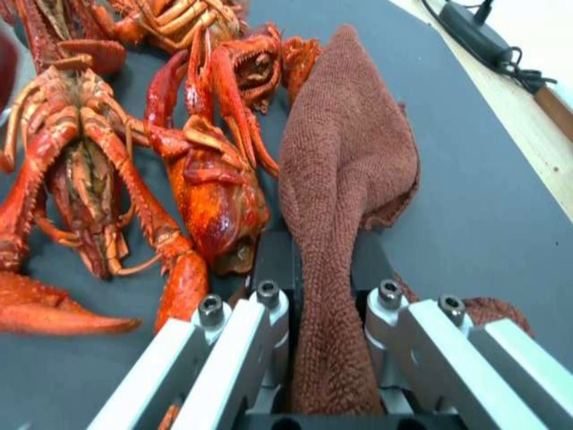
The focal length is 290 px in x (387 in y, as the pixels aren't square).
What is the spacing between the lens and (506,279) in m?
0.207

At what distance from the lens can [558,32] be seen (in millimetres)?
550

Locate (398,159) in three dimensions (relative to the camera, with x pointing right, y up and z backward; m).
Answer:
(0.057, 0.022, -0.150)

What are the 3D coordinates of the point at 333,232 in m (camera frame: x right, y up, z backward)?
(0.017, -0.005, -0.109)

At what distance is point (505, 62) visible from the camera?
0.518m

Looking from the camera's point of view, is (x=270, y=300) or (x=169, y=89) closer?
(x=270, y=300)

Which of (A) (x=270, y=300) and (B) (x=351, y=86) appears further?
(B) (x=351, y=86)

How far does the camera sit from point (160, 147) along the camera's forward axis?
0.133m

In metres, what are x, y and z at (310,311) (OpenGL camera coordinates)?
(0.007, -0.024, -0.098)

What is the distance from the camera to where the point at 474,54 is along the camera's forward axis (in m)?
0.525

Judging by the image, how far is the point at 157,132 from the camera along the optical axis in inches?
5.29

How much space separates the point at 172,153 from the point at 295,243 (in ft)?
0.216

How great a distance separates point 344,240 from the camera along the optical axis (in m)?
0.107

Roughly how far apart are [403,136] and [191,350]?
5.17 inches

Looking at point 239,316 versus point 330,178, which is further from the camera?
point 330,178

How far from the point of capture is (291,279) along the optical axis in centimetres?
9.9

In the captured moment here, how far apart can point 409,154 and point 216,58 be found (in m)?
0.110

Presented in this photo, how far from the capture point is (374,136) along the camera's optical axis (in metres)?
0.146

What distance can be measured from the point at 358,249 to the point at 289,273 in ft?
0.091

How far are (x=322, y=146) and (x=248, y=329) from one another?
70mm

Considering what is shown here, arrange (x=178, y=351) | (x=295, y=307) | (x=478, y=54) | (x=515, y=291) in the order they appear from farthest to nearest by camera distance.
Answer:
(x=478, y=54)
(x=515, y=291)
(x=295, y=307)
(x=178, y=351)

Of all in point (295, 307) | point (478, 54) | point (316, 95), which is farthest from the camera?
point (478, 54)
